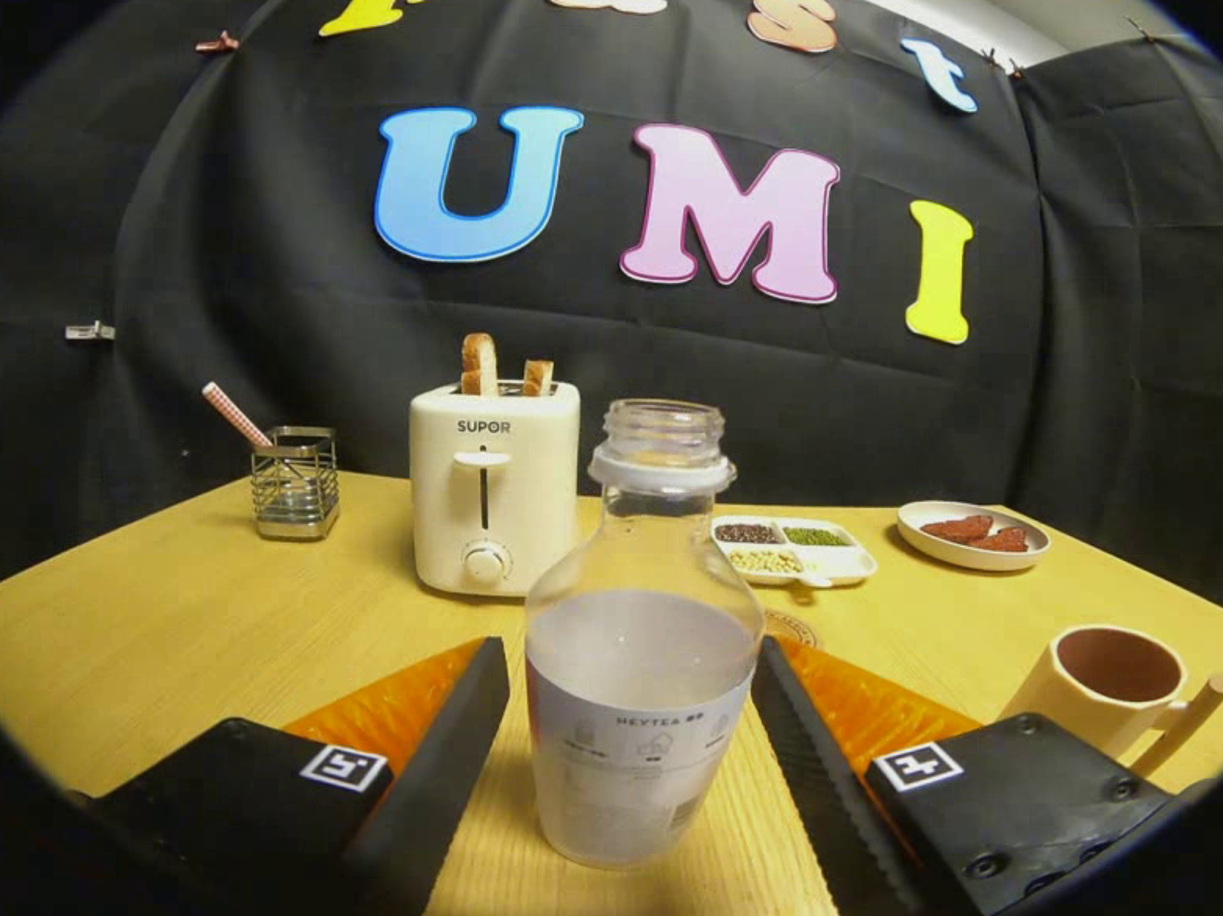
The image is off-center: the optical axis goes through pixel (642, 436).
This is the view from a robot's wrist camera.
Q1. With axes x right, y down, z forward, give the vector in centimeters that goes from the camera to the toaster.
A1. [-9.3, 0.6, 30.9]

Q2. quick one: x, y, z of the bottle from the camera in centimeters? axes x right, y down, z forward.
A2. [0.1, 4.7, 10.8]

